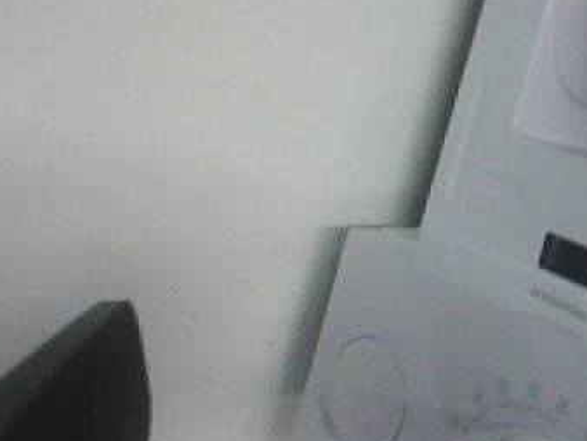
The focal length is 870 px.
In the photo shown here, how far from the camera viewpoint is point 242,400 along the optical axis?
0.313 m

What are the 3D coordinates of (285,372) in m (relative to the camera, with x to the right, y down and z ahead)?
(-0.002, 0.054, 0.322)

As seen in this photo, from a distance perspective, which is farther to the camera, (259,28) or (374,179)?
(374,179)

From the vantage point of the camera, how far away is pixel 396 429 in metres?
0.276

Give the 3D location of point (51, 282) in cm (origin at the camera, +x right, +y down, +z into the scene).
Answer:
(-6.6, 1.6, 25.1)

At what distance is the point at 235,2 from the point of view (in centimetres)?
25.8

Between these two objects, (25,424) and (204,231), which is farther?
(204,231)

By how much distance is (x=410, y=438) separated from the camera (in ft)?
0.888

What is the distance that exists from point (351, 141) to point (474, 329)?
83 mm

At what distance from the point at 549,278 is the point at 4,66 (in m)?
0.153

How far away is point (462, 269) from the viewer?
260 millimetres

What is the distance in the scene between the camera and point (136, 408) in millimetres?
120

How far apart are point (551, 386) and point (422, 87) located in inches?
4.92

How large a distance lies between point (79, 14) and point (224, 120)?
55 millimetres

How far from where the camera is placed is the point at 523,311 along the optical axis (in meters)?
0.242

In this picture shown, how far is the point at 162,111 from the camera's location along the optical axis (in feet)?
0.835

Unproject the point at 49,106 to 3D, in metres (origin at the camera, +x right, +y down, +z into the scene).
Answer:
(-0.063, -0.030, 0.235)

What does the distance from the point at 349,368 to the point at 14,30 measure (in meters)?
0.149

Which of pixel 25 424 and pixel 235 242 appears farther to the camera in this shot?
pixel 235 242

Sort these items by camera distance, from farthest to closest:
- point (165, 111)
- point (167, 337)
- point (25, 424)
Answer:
point (167, 337) → point (165, 111) → point (25, 424)

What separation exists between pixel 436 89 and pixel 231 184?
0.091 metres

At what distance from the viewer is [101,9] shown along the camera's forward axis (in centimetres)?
23.6

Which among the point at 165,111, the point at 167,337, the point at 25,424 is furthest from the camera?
the point at 167,337
